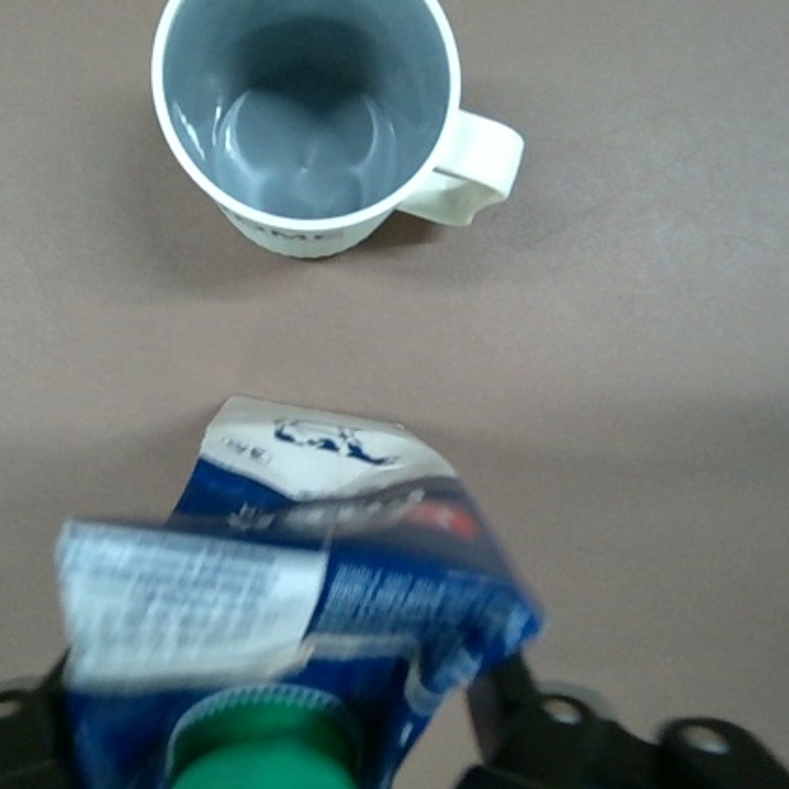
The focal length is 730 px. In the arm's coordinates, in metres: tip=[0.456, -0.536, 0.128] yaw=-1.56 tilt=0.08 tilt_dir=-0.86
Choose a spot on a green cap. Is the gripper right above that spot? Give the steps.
Green cap: pixel (263, 763)
Where the gripper would land: (301, 663)
Gap right in the image ≈ -0.006 m
Gap up in the image ≈ 0.009 m, after correcting for the viewing angle (in raw pixels, the point is below the landing spot)
Image right, in the arm's axes = (cos(yaw), sin(yaw)) = (cos(-1.56), sin(-1.56)) = (0.011, -1.000)
Image up, in the arm's axes = (-sin(yaw), cos(yaw)) = (1.000, 0.011)
Move = gap right · image right + gap up · image up = -0.006 · (0.011, -1.000) + 0.009 · (1.000, 0.011) = (0.009, 0.006) m
New position = tip + move = (0.456, -0.536) + (0.009, 0.006) = (0.465, -0.530) m
Length of the move = √(0.009² + 0.006²) = 0.011 m
Lined up (within 0.02 m)? 0.011 < 0.02, so yes
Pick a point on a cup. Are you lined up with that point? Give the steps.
Cup: pixel (306, 73)
Where the gripper would land: (301, 663)
Gap right in the image ≈ 0.005 m
Gap up in the image ≈ 0.177 m
Image right, in the arm's axes = (cos(yaw), sin(yaw)) = (cos(-1.56), sin(-1.56)) = (0.011, -1.000)
Image up, in the arm's axes = (-sin(yaw), cos(yaw)) = (1.000, 0.011)
Move = gap right · image right + gap up · image up = 0.005 · (0.011, -1.000) + 0.177 · (1.000, 0.011) = (0.177, -0.003) m
New position = tip + move = (0.456, -0.536) + (0.177, -0.003) = (0.633, -0.539) m
Length of the move = √(0.177² + (-0.003)²) = 0.177 m
Lined up (within 0.02 m)? 0.177 ≥ 0.02, so no
